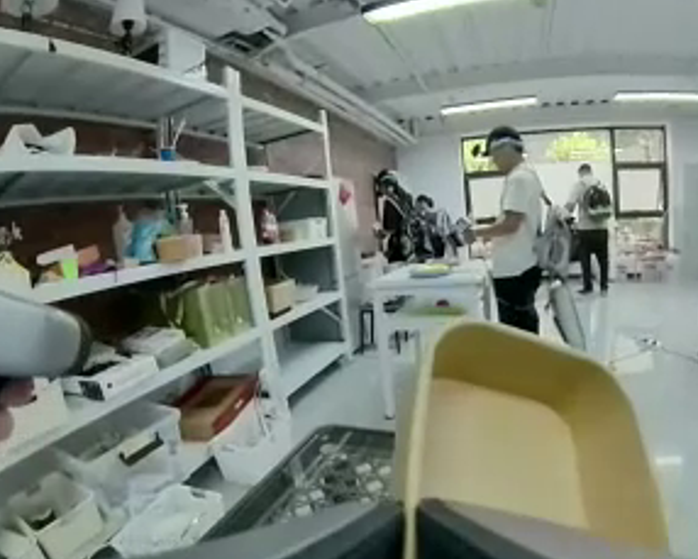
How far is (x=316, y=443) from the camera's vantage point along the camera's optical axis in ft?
2.232

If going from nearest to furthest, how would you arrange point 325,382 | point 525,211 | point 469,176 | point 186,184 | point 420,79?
point 525,211 < point 186,184 < point 325,382 < point 420,79 < point 469,176

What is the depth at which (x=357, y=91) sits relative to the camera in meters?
4.467

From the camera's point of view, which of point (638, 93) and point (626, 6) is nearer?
point (626, 6)

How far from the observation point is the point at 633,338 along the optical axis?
245.5cm

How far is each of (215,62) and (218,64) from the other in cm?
3.0

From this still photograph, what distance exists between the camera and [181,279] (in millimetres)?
1838

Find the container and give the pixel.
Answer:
(533, 428)

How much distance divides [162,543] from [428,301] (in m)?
1.694

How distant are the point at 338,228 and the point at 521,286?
147.7 centimetres

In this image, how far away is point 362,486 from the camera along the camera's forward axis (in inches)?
21.21

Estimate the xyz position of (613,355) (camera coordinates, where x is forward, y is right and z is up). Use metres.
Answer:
(2.232, 1.937, -0.537)

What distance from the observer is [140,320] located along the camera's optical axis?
1811mm

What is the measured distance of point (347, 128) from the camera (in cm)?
444.6

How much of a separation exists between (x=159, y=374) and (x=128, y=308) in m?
0.690

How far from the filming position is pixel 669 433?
126.6 centimetres

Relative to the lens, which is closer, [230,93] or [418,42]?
[230,93]

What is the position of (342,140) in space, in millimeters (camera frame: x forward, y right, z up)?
(4337, -97, 1673)
